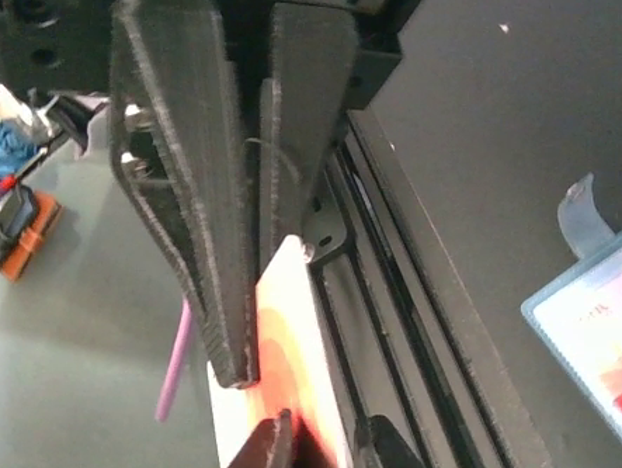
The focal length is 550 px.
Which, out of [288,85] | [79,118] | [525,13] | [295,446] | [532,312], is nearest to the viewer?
[295,446]

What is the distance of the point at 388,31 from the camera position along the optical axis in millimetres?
150

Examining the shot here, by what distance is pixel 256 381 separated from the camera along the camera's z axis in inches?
4.35

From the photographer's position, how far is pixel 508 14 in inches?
15.69

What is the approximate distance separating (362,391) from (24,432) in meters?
0.358

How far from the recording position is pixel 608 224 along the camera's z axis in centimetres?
29.4

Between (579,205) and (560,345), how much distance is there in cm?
7.1

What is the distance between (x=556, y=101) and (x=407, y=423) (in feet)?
0.712

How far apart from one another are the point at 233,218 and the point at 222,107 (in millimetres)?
22

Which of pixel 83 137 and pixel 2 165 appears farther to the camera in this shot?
pixel 2 165

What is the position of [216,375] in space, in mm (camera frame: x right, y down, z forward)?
(-20, 31, 118)

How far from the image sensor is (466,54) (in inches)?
15.92

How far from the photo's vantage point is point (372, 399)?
324mm

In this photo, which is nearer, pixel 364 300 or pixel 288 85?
pixel 288 85

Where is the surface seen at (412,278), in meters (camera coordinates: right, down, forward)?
(0.064, 0.029, 0.348)

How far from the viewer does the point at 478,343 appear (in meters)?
0.305

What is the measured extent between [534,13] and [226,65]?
0.346m

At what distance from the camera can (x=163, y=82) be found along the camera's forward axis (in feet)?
0.348

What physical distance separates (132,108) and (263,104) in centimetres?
3.6

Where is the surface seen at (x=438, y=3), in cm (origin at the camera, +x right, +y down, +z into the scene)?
(10.2, -18.4, 44.4)

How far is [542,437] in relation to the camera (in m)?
0.266

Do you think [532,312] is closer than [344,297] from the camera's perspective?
Yes

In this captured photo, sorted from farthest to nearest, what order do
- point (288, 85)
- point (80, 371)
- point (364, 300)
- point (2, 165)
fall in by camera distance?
point (2, 165) → point (80, 371) → point (364, 300) → point (288, 85)
